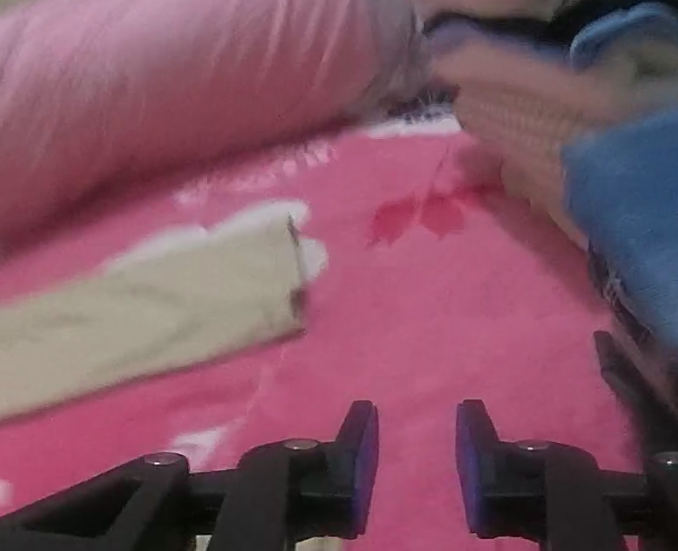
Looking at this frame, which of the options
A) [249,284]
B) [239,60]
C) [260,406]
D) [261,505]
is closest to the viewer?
[261,505]

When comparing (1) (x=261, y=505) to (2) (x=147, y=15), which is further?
(2) (x=147, y=15)

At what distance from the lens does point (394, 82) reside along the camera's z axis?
30.06 inches

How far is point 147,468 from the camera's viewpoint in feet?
0.29

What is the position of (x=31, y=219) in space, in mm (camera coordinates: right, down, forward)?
(-374, -66, 706)

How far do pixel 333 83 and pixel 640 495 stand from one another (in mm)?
693

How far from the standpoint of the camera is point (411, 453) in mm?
265

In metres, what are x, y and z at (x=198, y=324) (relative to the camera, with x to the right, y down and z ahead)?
(-0.094, 0.033, 0.419)

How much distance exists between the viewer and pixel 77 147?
65.8 centimetres

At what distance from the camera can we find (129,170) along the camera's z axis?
0.71 meters

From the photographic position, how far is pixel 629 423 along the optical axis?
24.1 centimetres

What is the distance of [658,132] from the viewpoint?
6.98 inches

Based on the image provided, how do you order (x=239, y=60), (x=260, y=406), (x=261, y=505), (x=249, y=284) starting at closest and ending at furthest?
1. (x=261, y=505)
2. (x=260, y=406)
3. (x=249, y=284)
4. (x=239, y=60)

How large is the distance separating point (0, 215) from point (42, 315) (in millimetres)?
246

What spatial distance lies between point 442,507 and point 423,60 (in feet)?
2.12

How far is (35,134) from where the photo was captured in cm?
63.5

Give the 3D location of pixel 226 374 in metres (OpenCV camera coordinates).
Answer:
(-0.066, 0.057, 0.362)

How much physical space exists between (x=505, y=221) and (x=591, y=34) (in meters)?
0.21

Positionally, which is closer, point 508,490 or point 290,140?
point 508,490

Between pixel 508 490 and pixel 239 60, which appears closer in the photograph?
pixel 508 490

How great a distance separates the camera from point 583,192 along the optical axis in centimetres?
17.9

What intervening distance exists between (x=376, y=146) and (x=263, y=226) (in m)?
0.20

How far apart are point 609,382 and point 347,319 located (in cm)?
16.7
